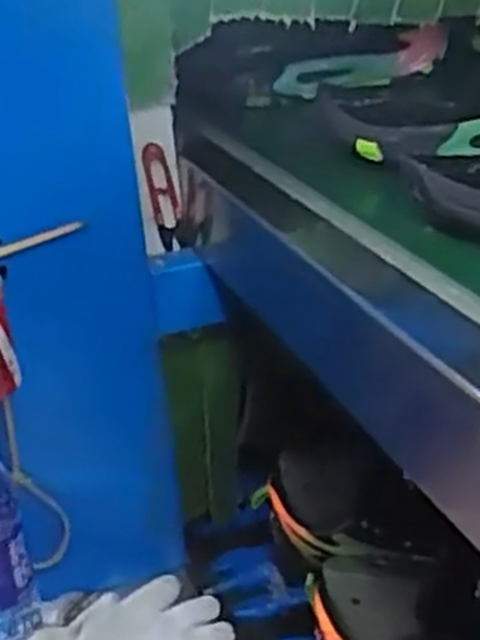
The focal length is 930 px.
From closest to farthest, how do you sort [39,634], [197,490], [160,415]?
[39,634] < [160,415] < [197,490]

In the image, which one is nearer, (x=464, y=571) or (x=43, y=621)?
(x=464, y=571)

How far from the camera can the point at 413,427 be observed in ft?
1.514

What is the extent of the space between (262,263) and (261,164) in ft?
0.434

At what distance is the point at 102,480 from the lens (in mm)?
861

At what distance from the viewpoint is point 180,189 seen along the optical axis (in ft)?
2.516

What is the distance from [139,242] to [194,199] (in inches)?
2.44

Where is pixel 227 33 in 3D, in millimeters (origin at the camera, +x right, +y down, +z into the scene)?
(-13, -290, 965)

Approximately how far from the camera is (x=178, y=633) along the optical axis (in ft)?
2.563

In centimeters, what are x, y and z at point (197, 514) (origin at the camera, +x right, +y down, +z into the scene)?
(-4.5, 20.6, 97.0)

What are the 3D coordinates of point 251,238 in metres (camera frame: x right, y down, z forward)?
(0.008, -0.055, 0.641)

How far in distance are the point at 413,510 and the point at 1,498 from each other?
354 millimetres

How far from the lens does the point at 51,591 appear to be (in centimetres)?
85.4

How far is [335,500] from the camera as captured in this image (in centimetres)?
84.7

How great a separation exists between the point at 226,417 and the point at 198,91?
314mm

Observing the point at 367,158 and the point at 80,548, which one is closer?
the point at 367,158

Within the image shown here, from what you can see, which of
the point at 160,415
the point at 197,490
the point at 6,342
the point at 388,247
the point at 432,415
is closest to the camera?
the point at 432,415

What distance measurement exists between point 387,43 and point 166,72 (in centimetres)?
29.4

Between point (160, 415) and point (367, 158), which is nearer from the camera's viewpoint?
point (367, 158)

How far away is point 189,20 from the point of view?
27.54 inches

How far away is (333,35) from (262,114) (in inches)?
4.94

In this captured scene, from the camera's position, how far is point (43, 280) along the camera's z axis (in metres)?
0.803

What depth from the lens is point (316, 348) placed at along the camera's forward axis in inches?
22.09
